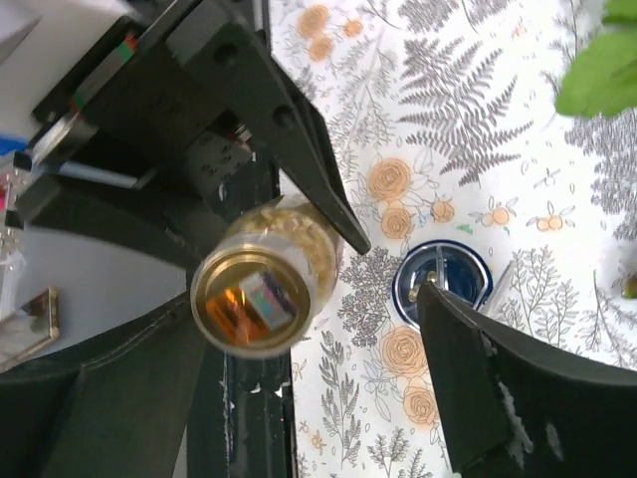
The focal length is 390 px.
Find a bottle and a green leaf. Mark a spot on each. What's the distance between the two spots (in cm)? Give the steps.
Bottle: pixel (269, 278), depth ≈ 12.2 cm
Green leaf: pixel (600, 82), depth ≈ 27.5 cm
Offset across the image ≈ 25.0 cm
Depth offset = 27.5 - 12.2 = 15.3 cm
Total distance = √(offset across the image² + depth offset²) = √(25.0² + 15.3²) = 29.3 cm
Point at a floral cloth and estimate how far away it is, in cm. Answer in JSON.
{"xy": [432, 92], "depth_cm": 34.3}
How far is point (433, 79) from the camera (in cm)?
34.5
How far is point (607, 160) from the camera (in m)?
0.27
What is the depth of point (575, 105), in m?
0.28
